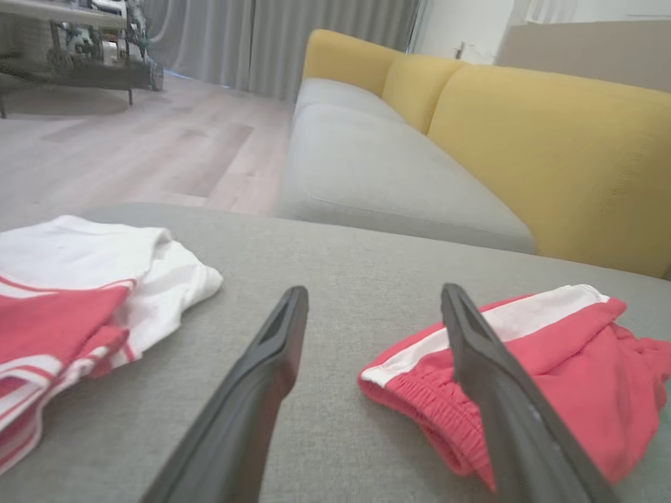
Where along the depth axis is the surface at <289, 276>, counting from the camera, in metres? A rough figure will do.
Around 0.34 metres.

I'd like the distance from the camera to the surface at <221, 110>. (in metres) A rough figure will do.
Around 2.28 metres.

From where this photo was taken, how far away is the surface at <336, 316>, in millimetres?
Around 298 millimetres.

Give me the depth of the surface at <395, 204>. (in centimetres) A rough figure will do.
Around 65 centimetres.

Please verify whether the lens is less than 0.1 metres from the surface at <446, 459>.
No.

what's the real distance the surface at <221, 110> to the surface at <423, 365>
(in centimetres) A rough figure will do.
Around 243 centimetres.

